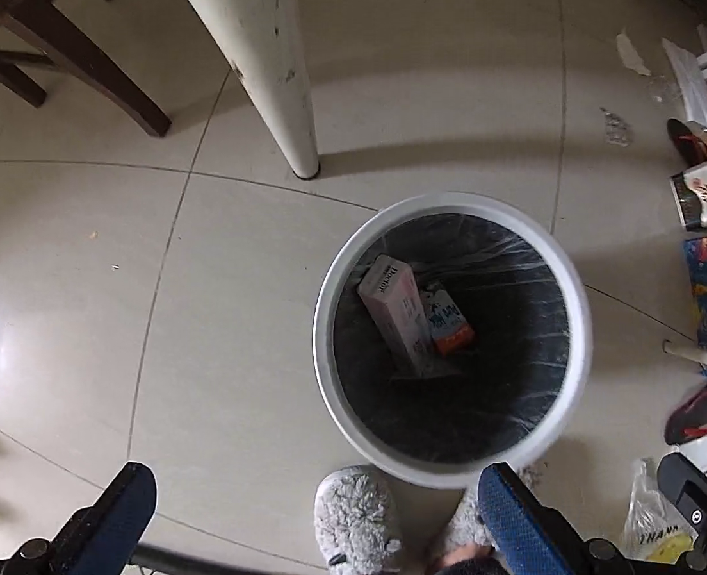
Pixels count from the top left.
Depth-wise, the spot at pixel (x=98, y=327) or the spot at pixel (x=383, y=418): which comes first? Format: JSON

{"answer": "spot at pixel (x=383, y=418)"}

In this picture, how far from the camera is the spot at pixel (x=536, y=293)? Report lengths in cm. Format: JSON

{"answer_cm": 36.0}

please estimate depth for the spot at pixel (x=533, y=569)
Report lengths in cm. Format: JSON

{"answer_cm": 7.2}

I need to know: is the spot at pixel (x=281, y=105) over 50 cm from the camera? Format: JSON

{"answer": false}

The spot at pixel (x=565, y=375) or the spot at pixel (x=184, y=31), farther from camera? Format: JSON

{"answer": "spot at pixel (x=184, y=31)"}

